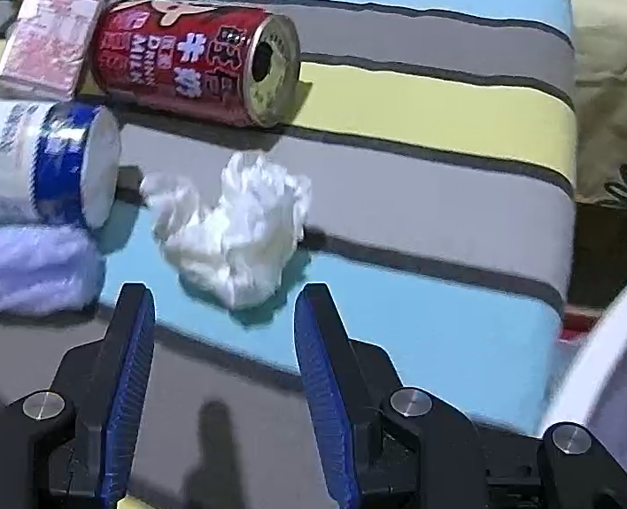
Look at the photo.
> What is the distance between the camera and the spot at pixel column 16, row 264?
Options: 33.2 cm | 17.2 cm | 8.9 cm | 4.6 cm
17.2 cm
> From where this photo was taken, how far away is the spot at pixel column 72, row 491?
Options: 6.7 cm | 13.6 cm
6.7 cm
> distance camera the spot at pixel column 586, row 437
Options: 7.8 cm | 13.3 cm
7.8 cm
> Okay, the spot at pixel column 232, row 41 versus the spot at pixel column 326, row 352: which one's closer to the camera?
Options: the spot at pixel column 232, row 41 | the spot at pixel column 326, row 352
the spot at pixel column 326, row 352
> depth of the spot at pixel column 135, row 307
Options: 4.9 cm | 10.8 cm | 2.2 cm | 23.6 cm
10.8 cm
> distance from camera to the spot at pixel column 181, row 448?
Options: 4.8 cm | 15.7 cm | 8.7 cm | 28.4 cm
15.7 cm
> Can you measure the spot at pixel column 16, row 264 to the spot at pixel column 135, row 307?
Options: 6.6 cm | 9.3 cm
9.3 cm
